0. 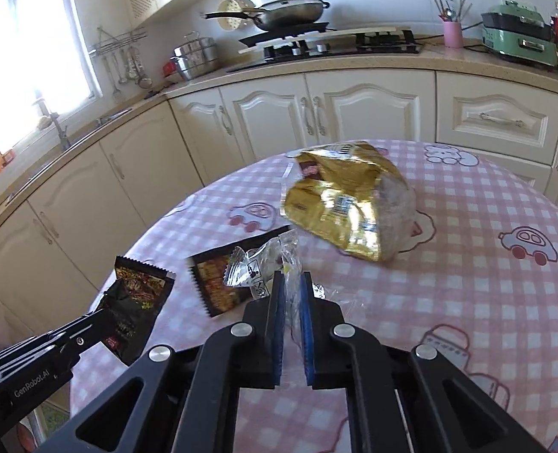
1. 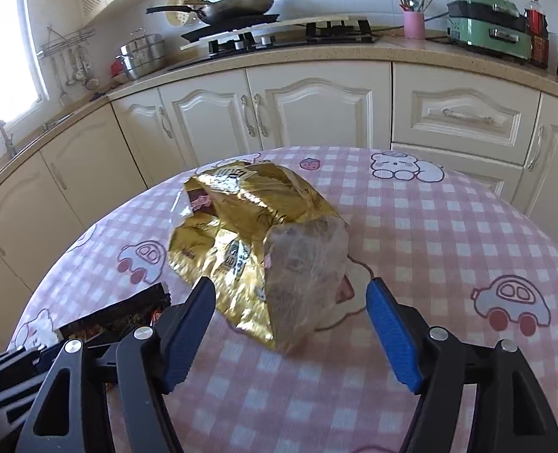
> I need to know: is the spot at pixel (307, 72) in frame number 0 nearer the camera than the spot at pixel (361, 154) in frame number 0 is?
No
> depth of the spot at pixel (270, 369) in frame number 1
0.133 meters
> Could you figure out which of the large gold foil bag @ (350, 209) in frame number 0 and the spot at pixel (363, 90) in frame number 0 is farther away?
The spot at pixel (363, 90) in frame number 0
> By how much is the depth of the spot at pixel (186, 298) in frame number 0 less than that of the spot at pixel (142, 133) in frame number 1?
0.804 meters
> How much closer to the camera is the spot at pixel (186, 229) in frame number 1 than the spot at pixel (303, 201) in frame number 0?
0.066 meters
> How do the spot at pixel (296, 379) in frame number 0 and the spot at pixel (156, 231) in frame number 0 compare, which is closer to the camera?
The spot at pixel (296, 379) in frame number 0
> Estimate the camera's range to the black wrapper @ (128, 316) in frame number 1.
0.149 meters
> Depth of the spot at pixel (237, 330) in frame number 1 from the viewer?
0.155 meters
